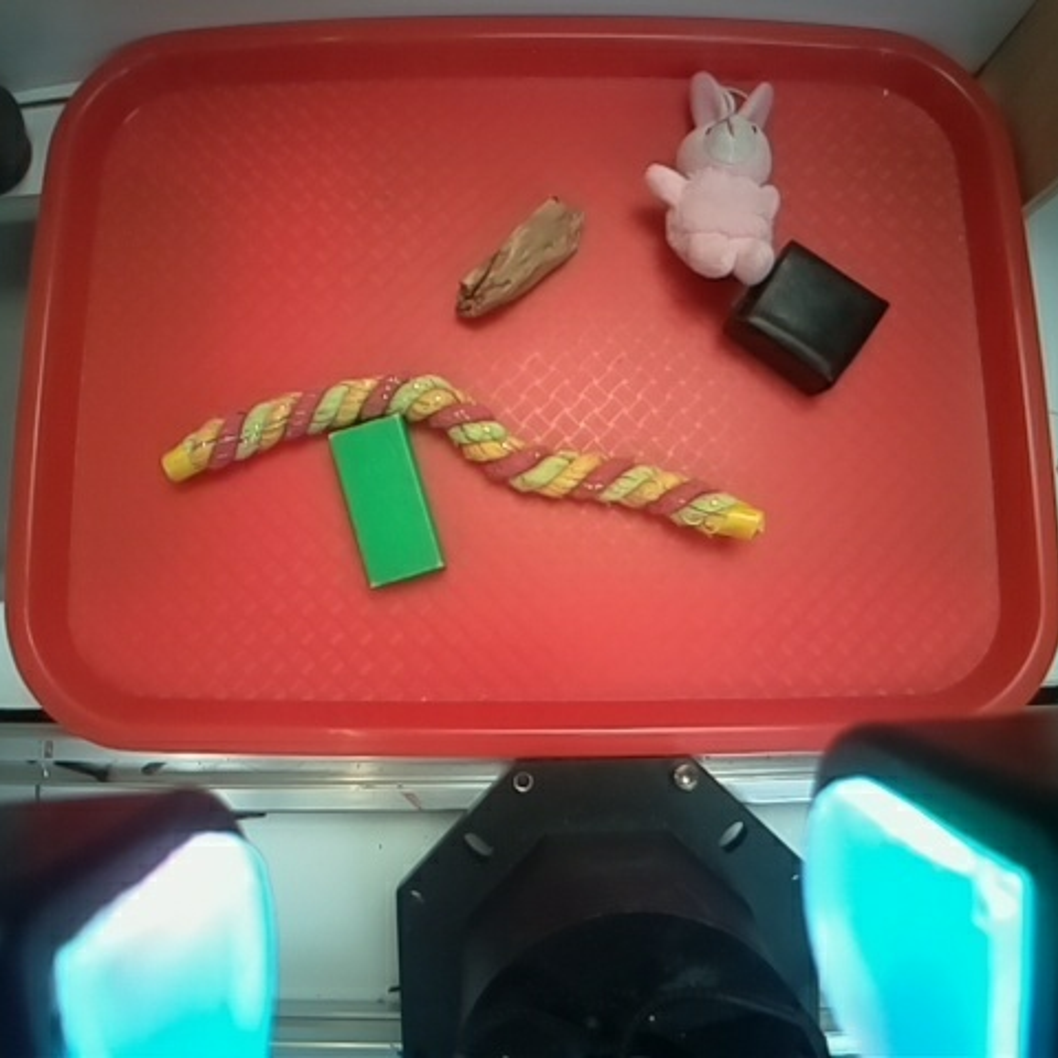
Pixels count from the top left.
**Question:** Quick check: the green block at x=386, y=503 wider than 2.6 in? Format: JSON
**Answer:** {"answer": false}

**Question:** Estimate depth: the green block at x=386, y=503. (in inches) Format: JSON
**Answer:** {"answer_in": 10.5}

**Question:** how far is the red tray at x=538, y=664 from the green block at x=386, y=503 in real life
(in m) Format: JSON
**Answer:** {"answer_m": 0.083}

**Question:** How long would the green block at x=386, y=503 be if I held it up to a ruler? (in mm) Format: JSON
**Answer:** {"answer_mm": 60}

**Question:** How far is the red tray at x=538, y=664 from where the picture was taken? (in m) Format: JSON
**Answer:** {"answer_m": 0.277}

